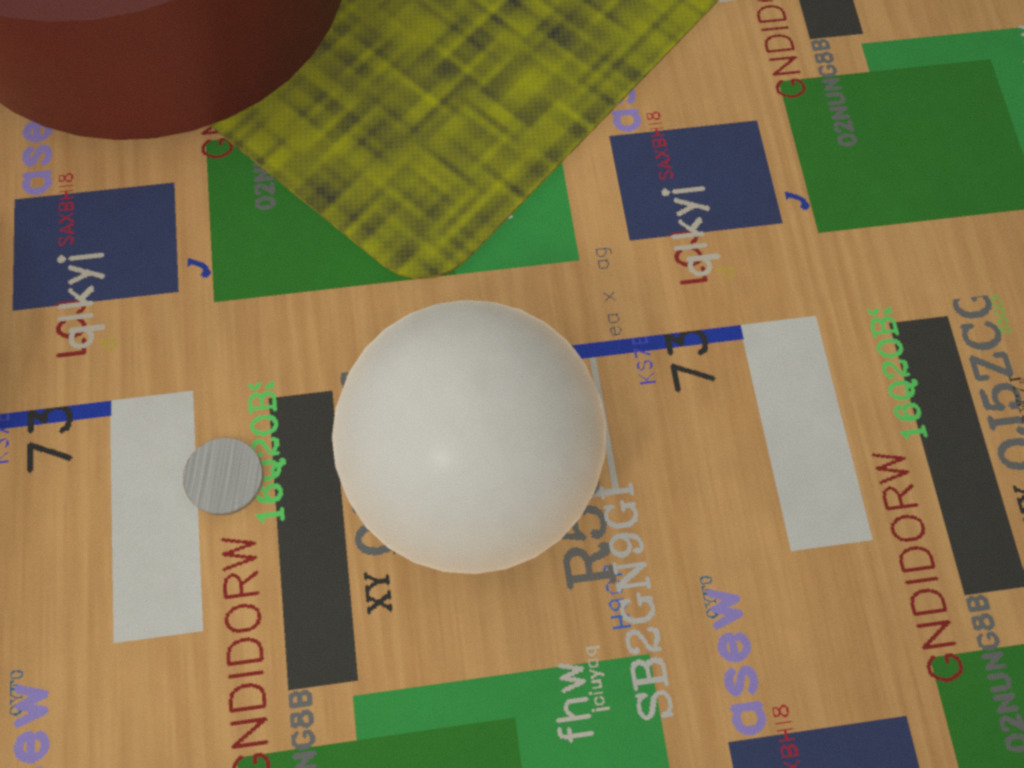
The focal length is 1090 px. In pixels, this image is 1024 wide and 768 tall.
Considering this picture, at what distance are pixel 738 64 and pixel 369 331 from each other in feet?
0.42

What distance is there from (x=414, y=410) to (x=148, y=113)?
127 millimetres

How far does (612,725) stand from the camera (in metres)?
0.24

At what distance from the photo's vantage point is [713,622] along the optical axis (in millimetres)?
250

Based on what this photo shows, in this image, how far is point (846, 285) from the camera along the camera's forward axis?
0.28 metres

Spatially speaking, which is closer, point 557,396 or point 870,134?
point 557,396

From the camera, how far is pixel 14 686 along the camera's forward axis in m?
0.24

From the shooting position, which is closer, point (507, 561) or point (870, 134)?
point (507, 561)

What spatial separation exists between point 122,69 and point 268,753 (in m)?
0.16

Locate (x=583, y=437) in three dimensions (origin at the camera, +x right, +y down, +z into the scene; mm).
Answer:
(14, 11, 216)

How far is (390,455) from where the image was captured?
20.8 cm

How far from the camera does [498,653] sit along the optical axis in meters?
0.25

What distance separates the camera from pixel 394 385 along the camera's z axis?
21.0 cm

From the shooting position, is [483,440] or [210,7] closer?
[483,440]

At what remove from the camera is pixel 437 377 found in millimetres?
207

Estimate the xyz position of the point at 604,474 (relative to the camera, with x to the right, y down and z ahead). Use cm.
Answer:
(2.2, 2.2, 26.1)

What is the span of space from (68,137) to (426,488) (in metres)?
0.16

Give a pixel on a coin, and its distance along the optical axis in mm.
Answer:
(223,476), 256 mm
